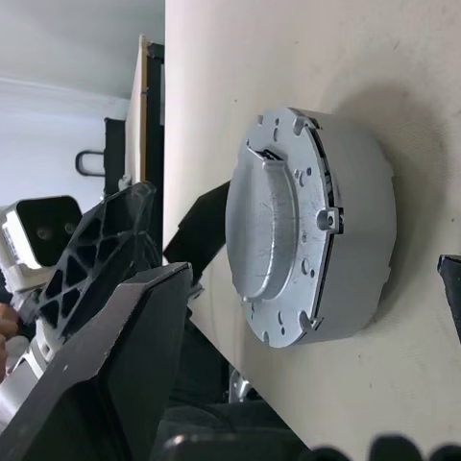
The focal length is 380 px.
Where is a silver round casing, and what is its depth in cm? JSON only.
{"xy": [311, 208], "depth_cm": 10.8}
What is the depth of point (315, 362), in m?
0.174
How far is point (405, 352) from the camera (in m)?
0.123
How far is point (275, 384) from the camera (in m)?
0.202
